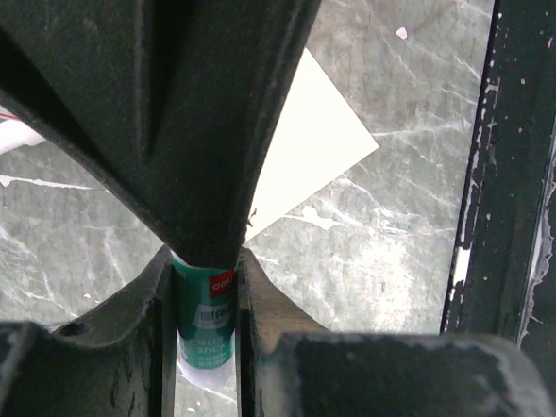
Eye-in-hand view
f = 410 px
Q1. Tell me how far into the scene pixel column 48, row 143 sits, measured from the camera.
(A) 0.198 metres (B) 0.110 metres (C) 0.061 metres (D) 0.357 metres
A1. (D)

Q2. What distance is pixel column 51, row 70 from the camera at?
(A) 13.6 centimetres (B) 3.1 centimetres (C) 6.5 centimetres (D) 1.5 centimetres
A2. (C)

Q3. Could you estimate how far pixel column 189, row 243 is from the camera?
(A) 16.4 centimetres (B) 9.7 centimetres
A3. (B)

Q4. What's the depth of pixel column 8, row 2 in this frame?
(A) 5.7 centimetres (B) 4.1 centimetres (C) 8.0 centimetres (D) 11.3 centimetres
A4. (A)

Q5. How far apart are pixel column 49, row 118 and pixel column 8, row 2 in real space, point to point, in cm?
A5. 1.9 centimetres.

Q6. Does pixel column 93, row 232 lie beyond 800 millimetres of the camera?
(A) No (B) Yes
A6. (A)

